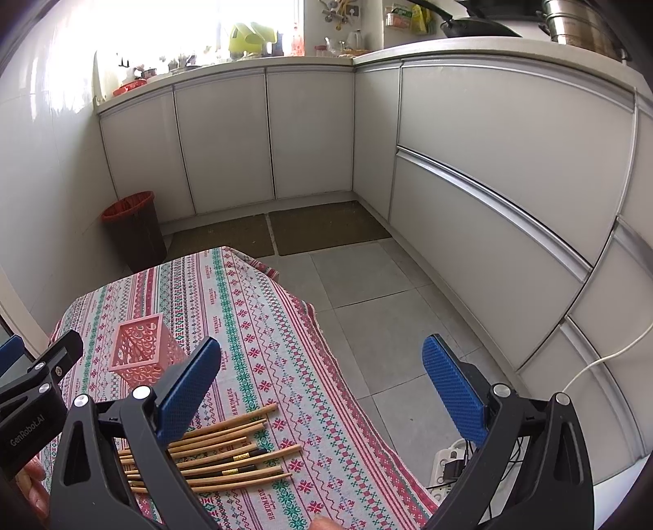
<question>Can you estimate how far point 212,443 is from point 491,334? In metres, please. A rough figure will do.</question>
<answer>The direct distance between point 491,334 and point 212,443 works out to 0.64 m.</answer>
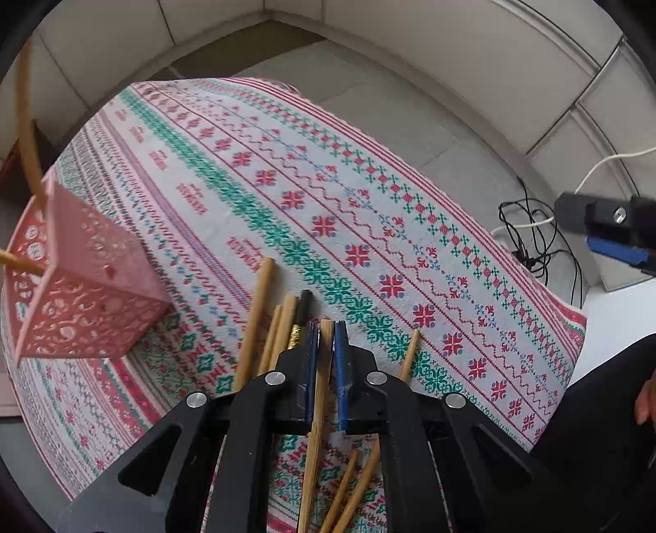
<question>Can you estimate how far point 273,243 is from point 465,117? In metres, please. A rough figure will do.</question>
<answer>The direct distance between point 465,117 and point 273,243 works out to 0.64 m.</answer>
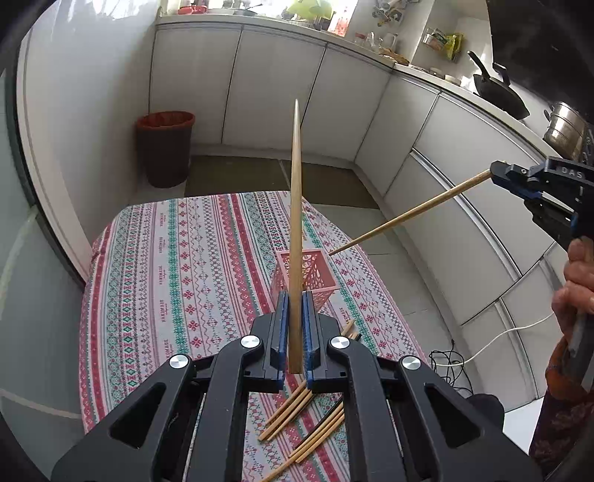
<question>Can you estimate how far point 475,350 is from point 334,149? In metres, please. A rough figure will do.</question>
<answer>The direct distance between point 334,149 and point 475,350 works out to 1.23 m.</answer>
